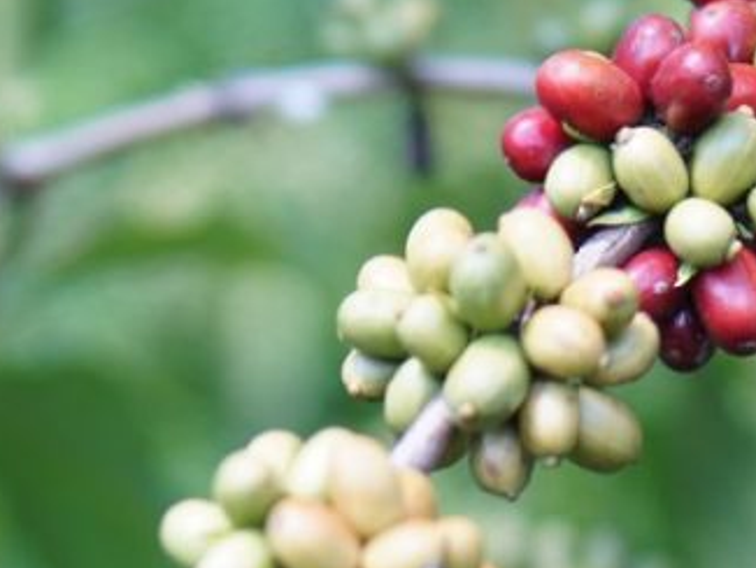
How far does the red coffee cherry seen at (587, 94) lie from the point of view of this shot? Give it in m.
Depth: 0.388 m.
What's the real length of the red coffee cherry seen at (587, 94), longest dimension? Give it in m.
Maybe 0.014 m.
